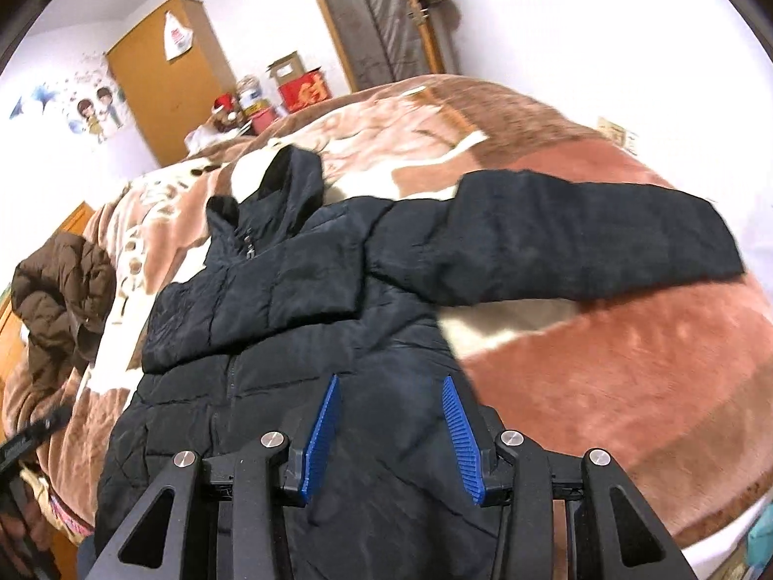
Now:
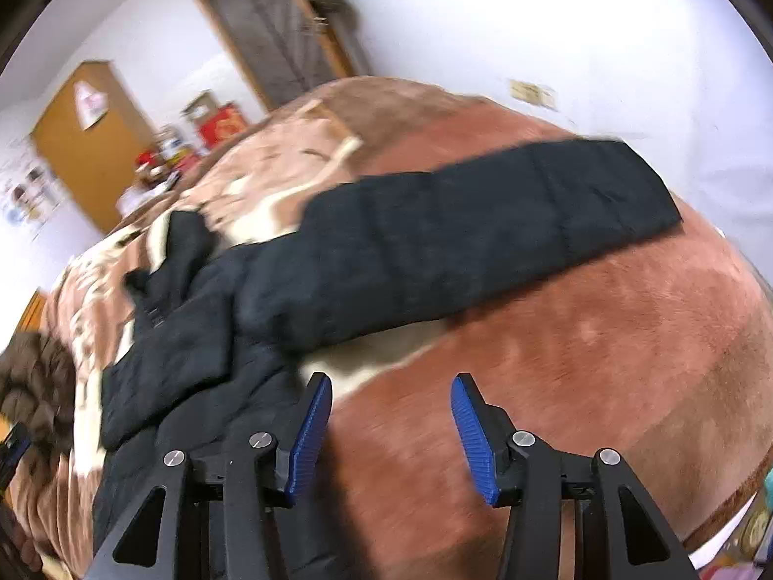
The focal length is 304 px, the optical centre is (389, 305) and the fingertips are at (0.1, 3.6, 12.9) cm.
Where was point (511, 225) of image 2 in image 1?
[640, 243]
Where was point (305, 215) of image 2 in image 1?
[460, 186]
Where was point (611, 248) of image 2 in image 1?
[699, 279]
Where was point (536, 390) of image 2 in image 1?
[648, 366]
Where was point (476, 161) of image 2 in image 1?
[611, 185]
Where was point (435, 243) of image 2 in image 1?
[585, 241]
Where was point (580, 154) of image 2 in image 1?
[685, 204]
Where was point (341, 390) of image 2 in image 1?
[481, 345]
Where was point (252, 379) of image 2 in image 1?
[391, 321]
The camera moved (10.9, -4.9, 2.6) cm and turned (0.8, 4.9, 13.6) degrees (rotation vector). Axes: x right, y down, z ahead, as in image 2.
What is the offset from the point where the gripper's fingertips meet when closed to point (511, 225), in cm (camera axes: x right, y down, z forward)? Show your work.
Same point in image 1: (640, 243)
Lens distortion: too large to triangulate
Estimated depth: about 20.6 cm
Right of the camera: about 9.0 cm
Down from the camera: about -5.9 cm
From the fingertips = (right, down, depth) - fingertips = (9.0, -5.9, 20.6) - (0.1, 3.6, 12.9) = (8.9, -9.5, 7.7) cm
Between the fingers? no
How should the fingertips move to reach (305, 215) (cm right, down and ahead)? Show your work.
Same point in image 1: (460, 186)
Lens distortion: too large to triangulate
Estimated depth: about 28.1 cm
Right of the camera: about -8.3 cm
Down from the camera: about -8.8 cm
From the fingertips = (right, down, depth) - fingertips = (-8.3, -8.8, 28.1) - (0.1, 3.6, 12.9) = (-8.4, -12.4, 15.2) cm
Between the fingers? no
